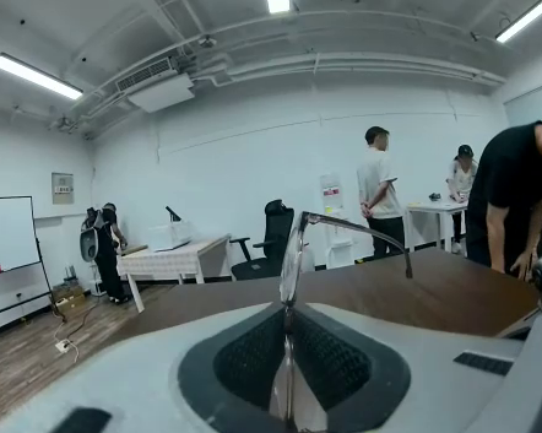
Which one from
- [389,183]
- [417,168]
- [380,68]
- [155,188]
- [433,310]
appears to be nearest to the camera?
[433,310]

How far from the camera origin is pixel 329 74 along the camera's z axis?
229.9cm

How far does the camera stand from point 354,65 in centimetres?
185.4

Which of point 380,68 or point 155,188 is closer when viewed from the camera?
point 380,68

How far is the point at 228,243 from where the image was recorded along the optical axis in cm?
262.4

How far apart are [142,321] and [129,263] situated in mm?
1678

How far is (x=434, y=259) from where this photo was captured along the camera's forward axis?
548 mm

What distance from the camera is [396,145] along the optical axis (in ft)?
7.306

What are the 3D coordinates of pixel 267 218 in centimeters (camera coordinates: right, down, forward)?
(-3.8, 2.9, 221.2)

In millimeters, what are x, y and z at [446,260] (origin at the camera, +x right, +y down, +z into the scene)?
(641, 169, 505)

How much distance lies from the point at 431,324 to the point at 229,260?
2575mm

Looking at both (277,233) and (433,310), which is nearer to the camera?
(433,310)

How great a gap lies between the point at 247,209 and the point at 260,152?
814mm

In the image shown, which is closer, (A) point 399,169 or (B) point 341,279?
(B) point 341,279

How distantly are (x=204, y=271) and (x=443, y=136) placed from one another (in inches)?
169.98

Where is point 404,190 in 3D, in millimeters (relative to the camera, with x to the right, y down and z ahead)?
(1887, -362, 2247)

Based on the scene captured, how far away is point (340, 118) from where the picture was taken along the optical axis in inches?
91.69

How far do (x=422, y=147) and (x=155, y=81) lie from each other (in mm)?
3888

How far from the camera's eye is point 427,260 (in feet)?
1.842

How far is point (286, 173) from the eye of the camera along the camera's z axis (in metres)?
2.474

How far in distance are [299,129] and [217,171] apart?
4.311 feet

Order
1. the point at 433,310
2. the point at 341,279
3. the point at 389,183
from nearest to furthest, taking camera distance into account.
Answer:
the point at 433,310
the point at 341,279
the point at 389,183

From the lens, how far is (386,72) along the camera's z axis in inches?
84.72
